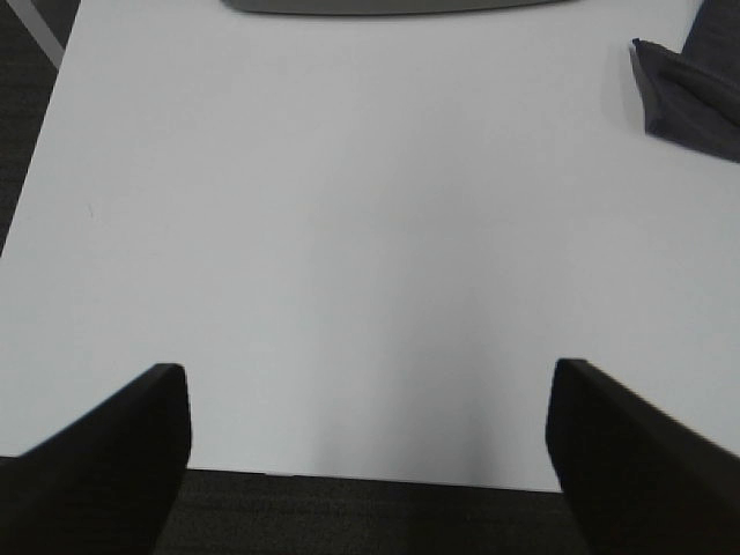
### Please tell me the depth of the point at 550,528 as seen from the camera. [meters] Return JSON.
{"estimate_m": 1.00}

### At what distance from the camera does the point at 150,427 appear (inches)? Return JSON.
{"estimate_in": 4}

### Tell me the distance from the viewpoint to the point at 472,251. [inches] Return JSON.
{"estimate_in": 16}

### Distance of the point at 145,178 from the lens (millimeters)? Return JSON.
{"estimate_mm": 422}

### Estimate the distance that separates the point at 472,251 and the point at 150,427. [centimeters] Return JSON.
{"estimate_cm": 32}

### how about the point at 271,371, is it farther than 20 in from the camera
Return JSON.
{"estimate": false}

